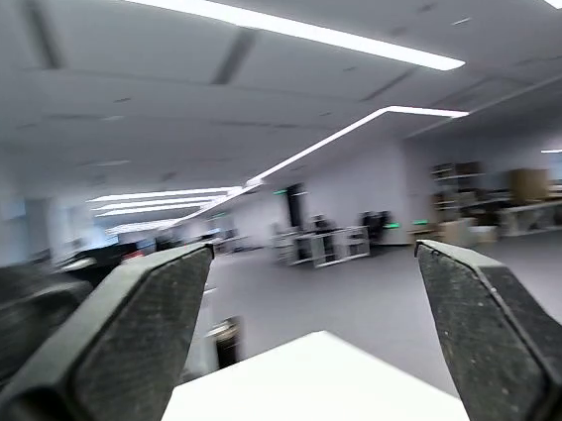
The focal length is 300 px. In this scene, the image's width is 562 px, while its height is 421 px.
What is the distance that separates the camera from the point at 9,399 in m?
0.046

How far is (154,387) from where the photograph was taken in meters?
0.069

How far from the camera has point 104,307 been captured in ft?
0.202

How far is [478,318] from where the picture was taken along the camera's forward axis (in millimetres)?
62

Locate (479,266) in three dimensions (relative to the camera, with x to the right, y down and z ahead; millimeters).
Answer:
(46, 13, 67)

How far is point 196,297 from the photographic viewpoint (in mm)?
90

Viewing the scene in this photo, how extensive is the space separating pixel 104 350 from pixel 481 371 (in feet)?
0.254

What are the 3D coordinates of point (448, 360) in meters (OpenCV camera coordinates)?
(0.045, 0.041, 0.076)

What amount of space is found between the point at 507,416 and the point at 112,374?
0.253 feet

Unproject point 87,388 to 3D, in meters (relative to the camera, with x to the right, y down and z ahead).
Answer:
(-0.034, 0.032, 0.054)

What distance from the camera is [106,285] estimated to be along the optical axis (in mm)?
68

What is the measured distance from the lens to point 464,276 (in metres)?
0.068

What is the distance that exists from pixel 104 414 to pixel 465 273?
82 millimetres

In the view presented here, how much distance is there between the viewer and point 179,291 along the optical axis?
79 millimetres

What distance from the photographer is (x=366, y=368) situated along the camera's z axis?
2.113 ft

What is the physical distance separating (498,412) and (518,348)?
16 millimetres

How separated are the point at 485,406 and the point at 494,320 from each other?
20 millimetres
